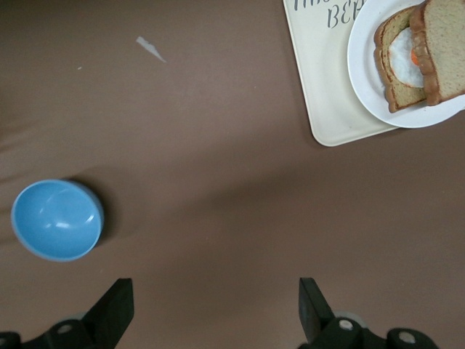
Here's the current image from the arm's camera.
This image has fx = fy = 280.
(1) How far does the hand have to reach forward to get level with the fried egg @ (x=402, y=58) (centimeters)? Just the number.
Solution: 27.6
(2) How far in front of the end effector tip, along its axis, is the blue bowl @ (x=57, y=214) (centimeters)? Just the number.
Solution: 30.6
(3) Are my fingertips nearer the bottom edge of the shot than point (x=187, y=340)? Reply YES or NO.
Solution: NO
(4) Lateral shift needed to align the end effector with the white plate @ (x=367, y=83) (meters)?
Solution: right by 0.224
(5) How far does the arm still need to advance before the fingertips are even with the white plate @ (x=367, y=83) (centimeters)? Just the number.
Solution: 30.5
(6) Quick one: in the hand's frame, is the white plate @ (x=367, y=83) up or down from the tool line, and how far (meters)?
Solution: up by 0.188
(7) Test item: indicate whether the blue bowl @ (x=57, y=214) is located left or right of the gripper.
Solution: left
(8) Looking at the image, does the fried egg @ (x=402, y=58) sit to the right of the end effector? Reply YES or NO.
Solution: YES
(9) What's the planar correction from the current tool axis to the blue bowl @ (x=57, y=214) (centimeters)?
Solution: left by 29.1, down by 2.7
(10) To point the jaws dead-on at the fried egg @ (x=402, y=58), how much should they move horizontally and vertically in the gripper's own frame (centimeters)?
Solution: right by 26.3, up by 21.8
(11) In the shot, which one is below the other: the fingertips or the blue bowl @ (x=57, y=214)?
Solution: the fingertips
